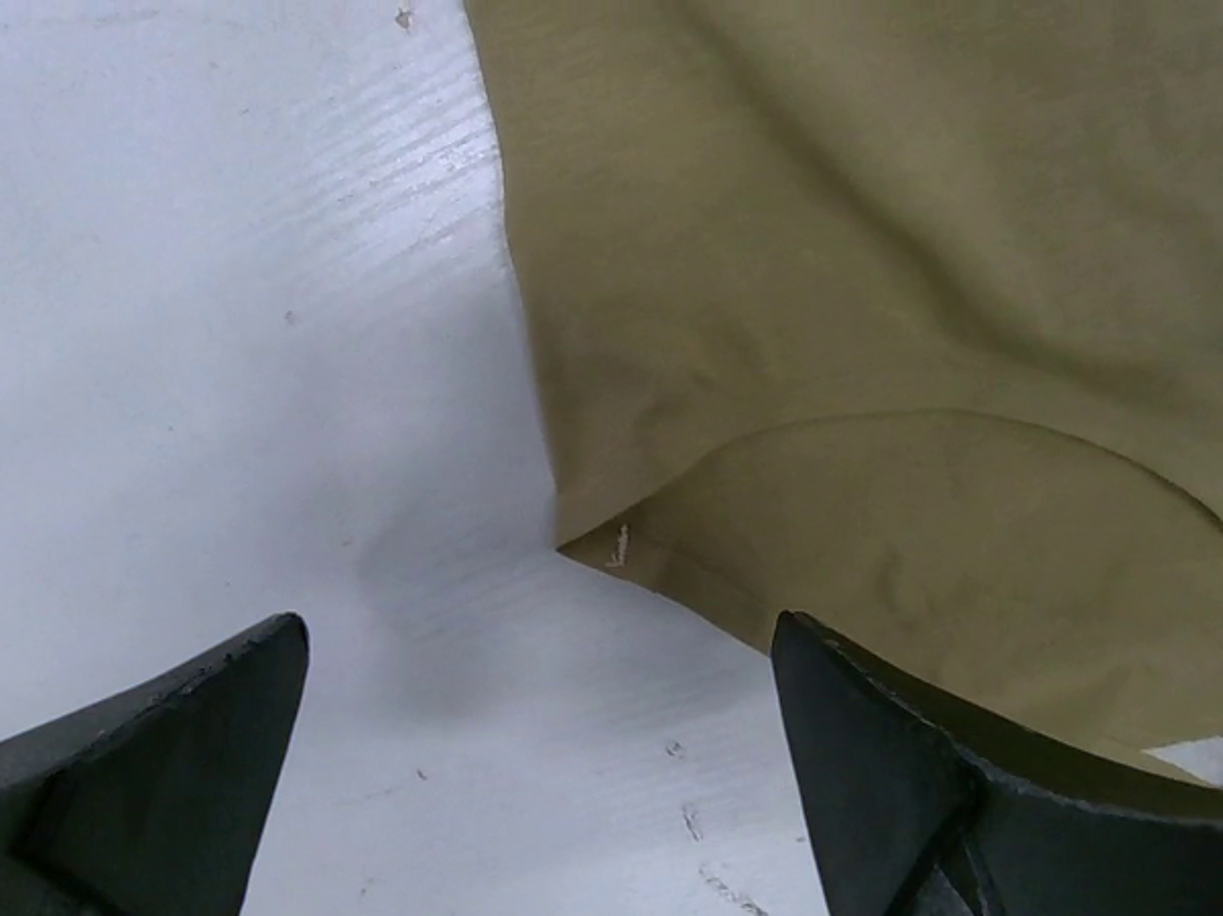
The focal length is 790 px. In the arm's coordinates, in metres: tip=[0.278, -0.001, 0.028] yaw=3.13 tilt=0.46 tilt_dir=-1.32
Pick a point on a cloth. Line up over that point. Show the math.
Cloth: pixel (868, 265)
Spot straight below the gripper: (557, 577)
Gap right in the picture: about 0.053 m
Gap up in the picture: about 0.065 m
Picture right, in the arm's axes = (cos(yaw), sin(yaw)) = (cos(3.13), sin(3.13)) = (-1.000, 0.012)
Picture up, in the arm's axes = (-sin(yaw), cos(yaw)) = (-0.012, -1.000)
Move = gap right * picture right + gap up * picture up = 0.053 * (-1.000, 0.012) + 0.065 * (-0.012, -1.000) = (-0.054, -0.064) m
Goal = tip + move = (0.278, -0.001) + (-0.054, -0.064) = (0.224, -0.065) m
Length of the move = sqrt((-0.054)^2 + (-0.064)^2) = 0.084 m
Lined up before the move (within 0.02 m)? 0.084 >= 0.02, so no
